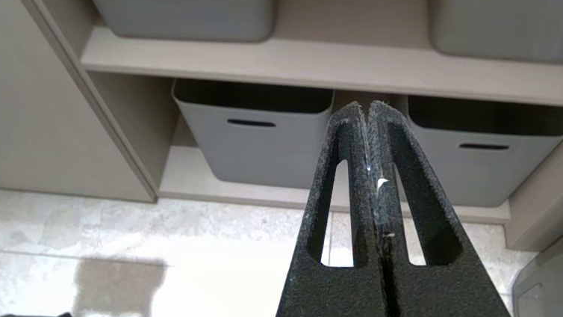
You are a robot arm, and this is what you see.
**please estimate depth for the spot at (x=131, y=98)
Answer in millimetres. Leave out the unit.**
864

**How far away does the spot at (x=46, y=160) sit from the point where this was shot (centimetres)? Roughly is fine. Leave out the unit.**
93

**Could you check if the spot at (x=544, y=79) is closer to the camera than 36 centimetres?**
No.

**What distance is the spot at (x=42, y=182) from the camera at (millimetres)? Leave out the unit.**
1029

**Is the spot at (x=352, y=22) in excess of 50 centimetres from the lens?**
Yes.

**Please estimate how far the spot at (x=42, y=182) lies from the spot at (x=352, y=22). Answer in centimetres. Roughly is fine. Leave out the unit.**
71

